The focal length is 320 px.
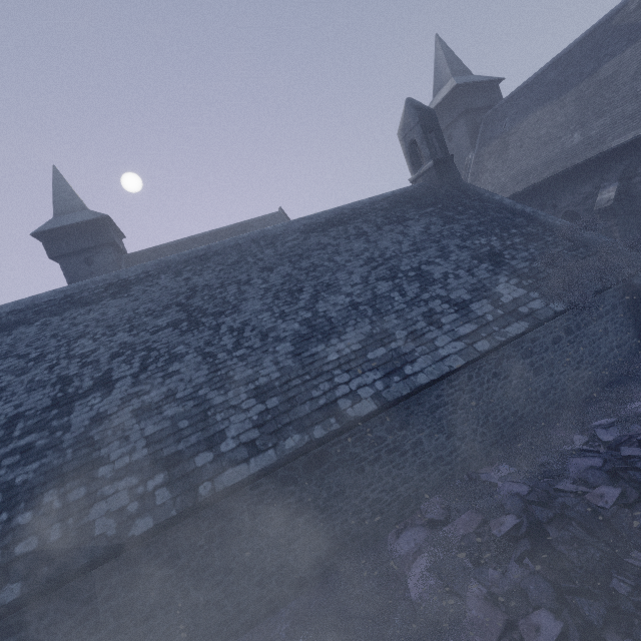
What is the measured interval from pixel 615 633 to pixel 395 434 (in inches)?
168

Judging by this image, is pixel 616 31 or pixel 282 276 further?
pixel 616 31

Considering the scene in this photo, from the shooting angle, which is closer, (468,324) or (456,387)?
(456,387)

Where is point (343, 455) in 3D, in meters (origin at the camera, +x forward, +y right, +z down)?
(7.16, 0.50, 3.01)

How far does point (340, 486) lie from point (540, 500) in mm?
3990

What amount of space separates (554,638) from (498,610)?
900 mm

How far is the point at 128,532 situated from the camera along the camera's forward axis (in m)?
5.73

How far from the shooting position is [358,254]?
38.2 ft

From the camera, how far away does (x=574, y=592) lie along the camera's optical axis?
4.38m

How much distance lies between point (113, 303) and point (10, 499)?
598 cm

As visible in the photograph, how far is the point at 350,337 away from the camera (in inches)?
348

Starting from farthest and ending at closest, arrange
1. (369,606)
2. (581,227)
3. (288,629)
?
(581,227), (288,629), (369,606)

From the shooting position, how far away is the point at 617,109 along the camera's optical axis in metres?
13.6

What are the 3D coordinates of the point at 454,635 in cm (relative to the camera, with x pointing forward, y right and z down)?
(474, 198, 466)

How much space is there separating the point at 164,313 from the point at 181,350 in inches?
74.2

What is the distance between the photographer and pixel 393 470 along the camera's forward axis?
7.54 meters

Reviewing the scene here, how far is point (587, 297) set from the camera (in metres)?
9.04

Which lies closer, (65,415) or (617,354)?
(65,415)

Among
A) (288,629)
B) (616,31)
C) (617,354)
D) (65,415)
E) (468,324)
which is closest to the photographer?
(288,629)

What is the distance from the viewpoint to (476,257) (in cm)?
1124

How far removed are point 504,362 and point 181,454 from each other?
834 centimetres

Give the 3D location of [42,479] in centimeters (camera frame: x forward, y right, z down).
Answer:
(646, -561, 320)

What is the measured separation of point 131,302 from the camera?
1055 cm
